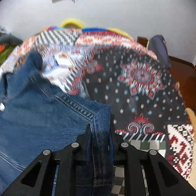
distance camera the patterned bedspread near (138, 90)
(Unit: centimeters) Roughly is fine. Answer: 17 cm from the camera.
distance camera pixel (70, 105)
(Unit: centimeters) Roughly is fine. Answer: 13 cm from the camera.
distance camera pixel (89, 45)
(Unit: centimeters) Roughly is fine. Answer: 28 cm from the camera.
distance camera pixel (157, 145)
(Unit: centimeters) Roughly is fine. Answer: 11 cm from the camera.
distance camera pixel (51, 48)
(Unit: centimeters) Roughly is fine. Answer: 31 cm from the camera.
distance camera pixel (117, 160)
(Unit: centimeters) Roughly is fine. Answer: 6 cm from the camera.
